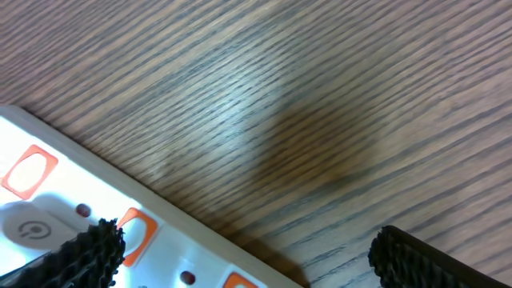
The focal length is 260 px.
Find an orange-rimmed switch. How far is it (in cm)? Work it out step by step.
Location: (27, 174)
Edge pixels: (16, 161), (41, 182)
Size in pixels = √((41 - 16)² + (182 - 161)²) = 33 px
True size ≈ 1.5 cm
Distance = focal length × true size / size in pixels = 260 × 1.5 / 33 = 11.8 cm
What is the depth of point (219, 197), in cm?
13.2
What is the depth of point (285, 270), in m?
0.132
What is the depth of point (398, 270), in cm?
8.4
